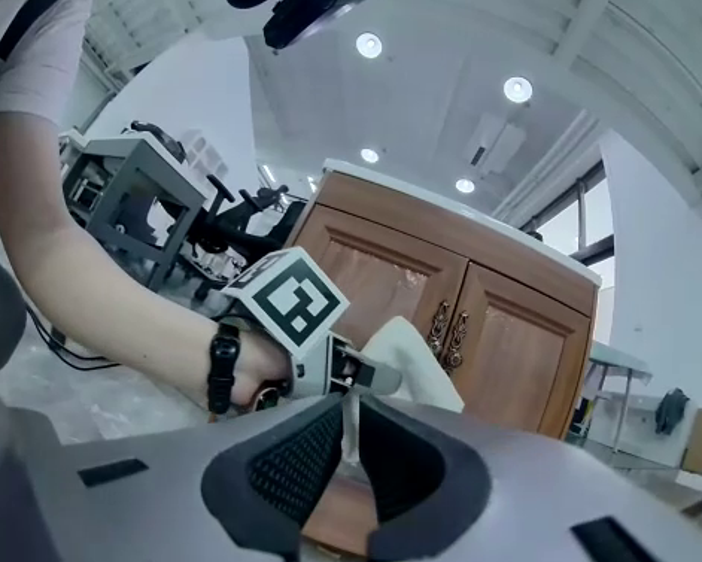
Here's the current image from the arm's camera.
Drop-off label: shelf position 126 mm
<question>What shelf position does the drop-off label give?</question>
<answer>126 mm</answer>
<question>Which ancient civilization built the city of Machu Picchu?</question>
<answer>The Inca civilization built Machu Picchu.</answer>
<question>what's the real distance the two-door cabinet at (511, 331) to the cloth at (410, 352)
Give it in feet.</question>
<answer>0.6</answer>
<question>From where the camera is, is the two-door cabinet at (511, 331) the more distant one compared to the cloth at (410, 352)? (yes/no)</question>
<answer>yes</answer>
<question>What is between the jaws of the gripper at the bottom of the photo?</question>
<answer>A thin, pale piece of what looks like soft material is between the jaws.</answer>
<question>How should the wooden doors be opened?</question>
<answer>Grip one of the ornate metal handles and pull it gently outward.</answer>
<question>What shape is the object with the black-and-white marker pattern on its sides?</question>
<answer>A cube</answer>
